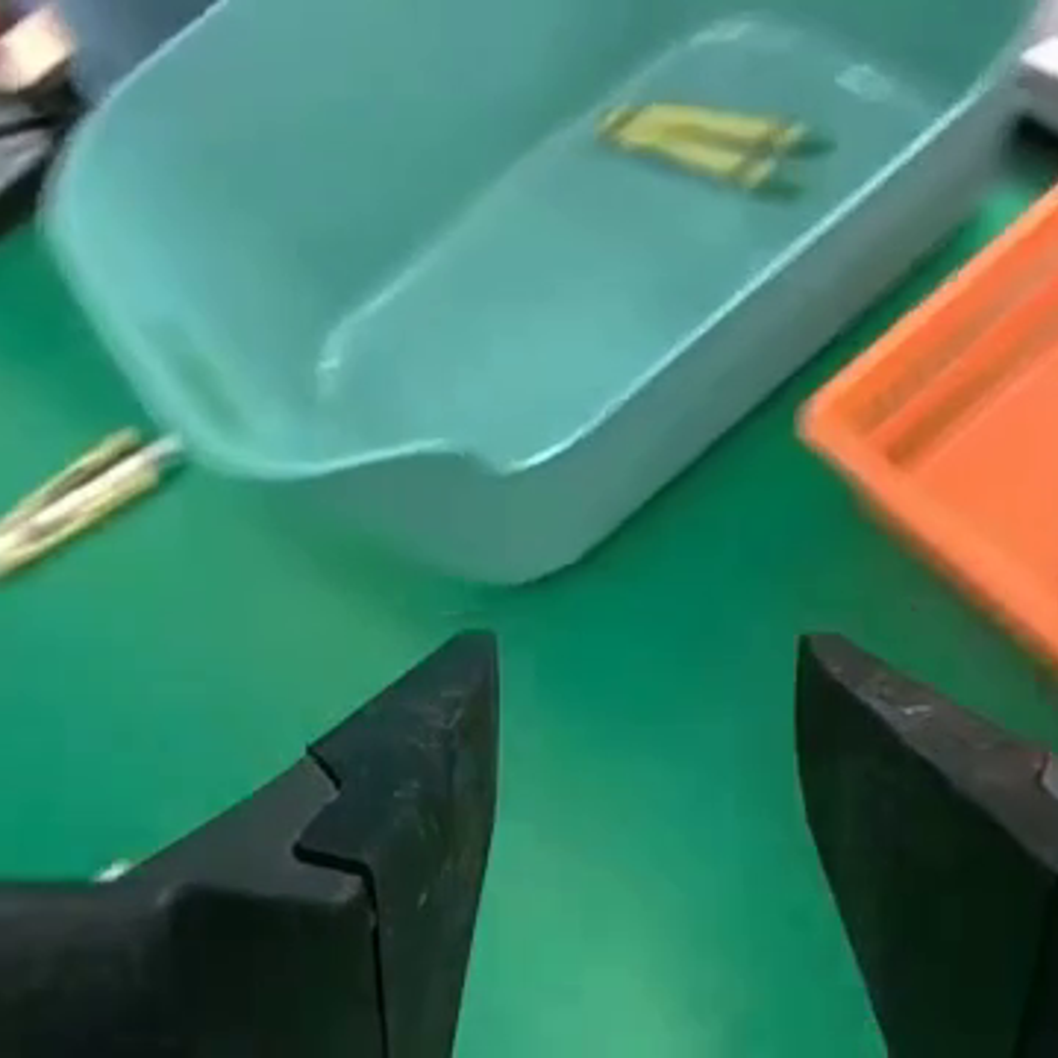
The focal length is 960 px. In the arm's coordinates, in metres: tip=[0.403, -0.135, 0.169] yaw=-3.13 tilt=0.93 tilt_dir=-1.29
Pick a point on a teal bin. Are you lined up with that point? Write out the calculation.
Teal bin: pixel (527, 268)
Where the gripper would land if lowered straight down: (840, 897)
Gap right in the picture ~ -0.084 m
Gap up in the picture ~ 0.229 m
Picture right, in the arm's axes = (cos(yaw), sin(yaw)) = (cos(-3.13), sin(-3.13)) = (-1.000, -0.012)
Picture up, in the arm's axes = (-sin(yaw), cos(yaw)) = (0.012, -1.000)
Move = gap right * picture right + gap up * picture up = -0.084 * (-1.000, -0.012) + 0.229 * (0.012, -1.000) = (0.087, -0.228) m
Target = tip + move = (0.403, -0.135) + (0.087, -0.228) = (0.490, -0.363) m
Distance to move = sqrt(0.087**2 + (-0.228)**2) = 0.244 m
Lined up (within 0.02 m)? 0.244 >= 0.02, so no
